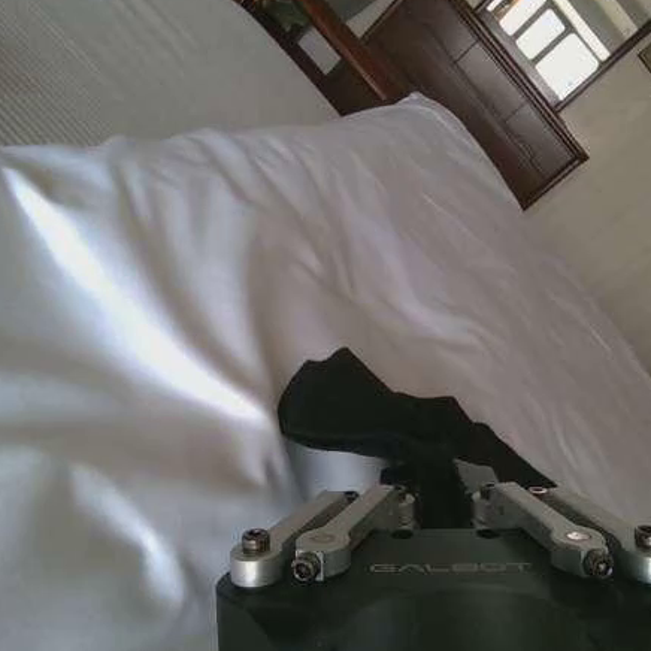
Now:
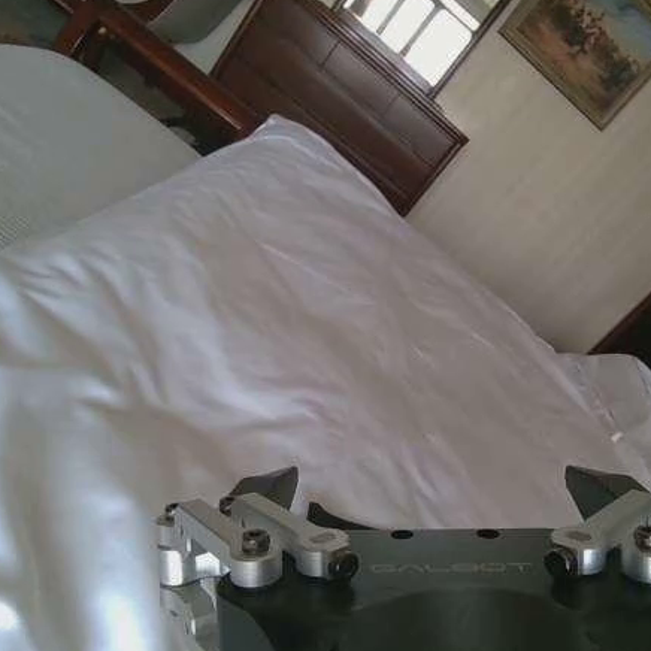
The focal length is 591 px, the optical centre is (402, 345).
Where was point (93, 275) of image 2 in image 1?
[298, 161]
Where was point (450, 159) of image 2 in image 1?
[566, 173]
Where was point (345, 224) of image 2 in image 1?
[485, 199]
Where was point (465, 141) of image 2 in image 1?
[584, 158]
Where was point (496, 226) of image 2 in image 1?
[597, 251]
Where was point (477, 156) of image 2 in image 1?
[593, 175]
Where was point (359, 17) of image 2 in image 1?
[499, 20]
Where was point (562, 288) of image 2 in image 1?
out of view
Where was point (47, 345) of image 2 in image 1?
[269, 202]
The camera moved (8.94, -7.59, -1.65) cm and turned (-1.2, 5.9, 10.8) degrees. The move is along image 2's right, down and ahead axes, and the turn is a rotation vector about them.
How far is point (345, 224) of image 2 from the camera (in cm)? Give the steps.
Match in image 1: (485, 199)
Lens distortion: small
Corrected for the turn = (485, 199) rotated by (1.2, -5.9, -10.8) degrees = (394, 180)
Shift in x = 394 - 345 = 49 px
Pixels from centre = 394 - 402 = -8 px
Depth = (focal length * move right - pixels from centre * move ahead) / shift = (591 * 8.94 - (-8) * (-1.65)) / 49 = (5283.54 - 13.2) / 49 = 5270.34 / 49 = 107.6 cm
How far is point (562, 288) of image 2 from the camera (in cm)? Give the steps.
Match in image 1: out of view, so can't triangulate
Depth: about 368.2 cm
